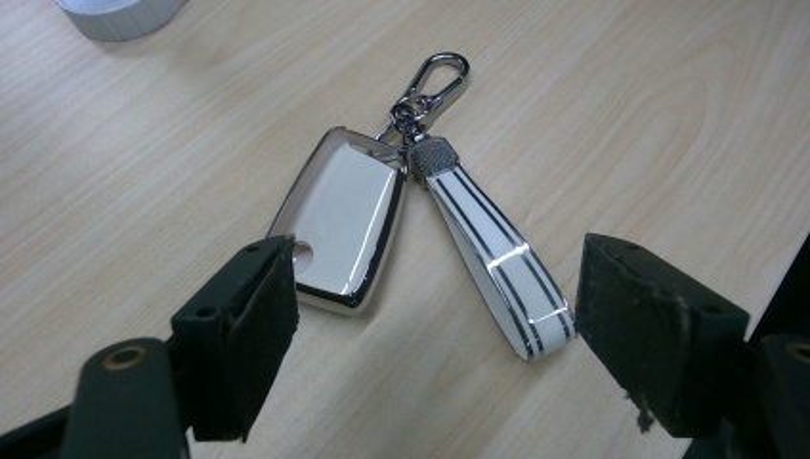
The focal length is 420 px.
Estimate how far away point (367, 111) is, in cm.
18.5
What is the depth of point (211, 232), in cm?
16.2
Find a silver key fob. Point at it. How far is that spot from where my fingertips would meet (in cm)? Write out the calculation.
Where the fingertips would meet: at (440, 257), depth ≈ 11.4 cm
Silver key fob: at (339, 213), depth ≈ 15.0 cm
Ahead = object depth − fingertip depth = 15.0 − 11.4 = 3.6 cm
Right of the fingertips ≈ -3.3 cm
Down from the fingertips ≈ -1.3 cm
Straight-line distance = √(ahead² + right² + down²) = √(3.6² + (-3.3)² + (-1.3)²) = 5.1 cm
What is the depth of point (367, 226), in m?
0.147
